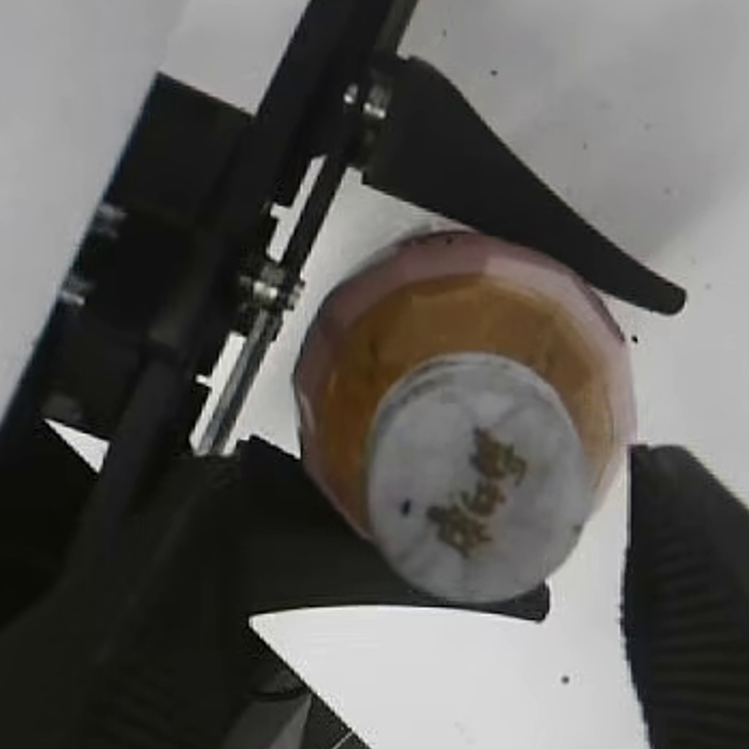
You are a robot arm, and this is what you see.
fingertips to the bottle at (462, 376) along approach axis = 18 millimeters
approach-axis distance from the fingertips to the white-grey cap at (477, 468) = 10 millimeters
